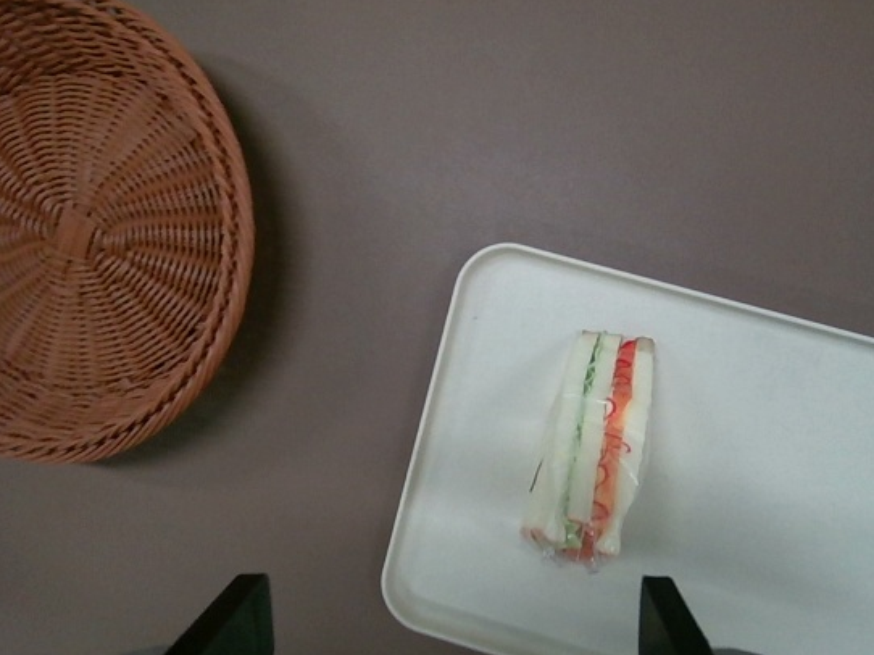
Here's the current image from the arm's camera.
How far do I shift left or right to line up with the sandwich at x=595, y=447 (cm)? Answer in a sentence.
With respect to the gripper tips, the lateral displacement of the sandwich at x=595, y=447 is 6 cm right.
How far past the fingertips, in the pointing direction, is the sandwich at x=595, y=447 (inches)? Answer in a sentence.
To be level with the sandwich at x=595, y=447, the gripper must still advance 7 in.
